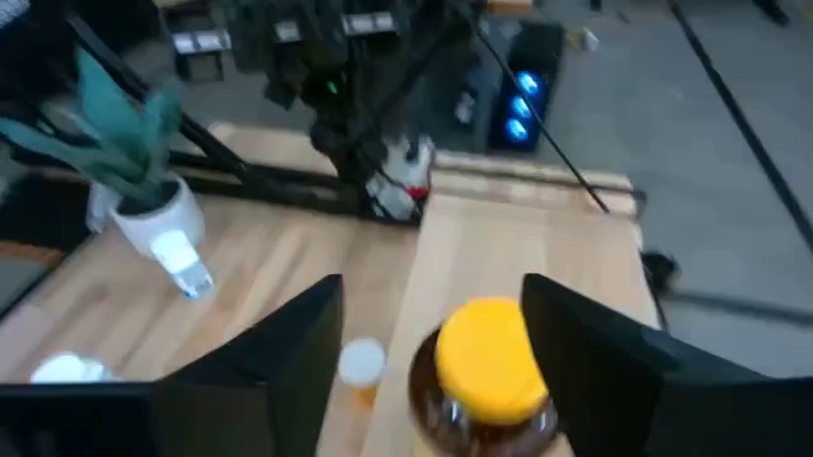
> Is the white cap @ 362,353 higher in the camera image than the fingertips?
no
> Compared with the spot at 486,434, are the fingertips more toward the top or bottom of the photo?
top
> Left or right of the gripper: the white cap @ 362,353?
left
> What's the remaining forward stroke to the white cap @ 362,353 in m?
approximately 0.240 meters
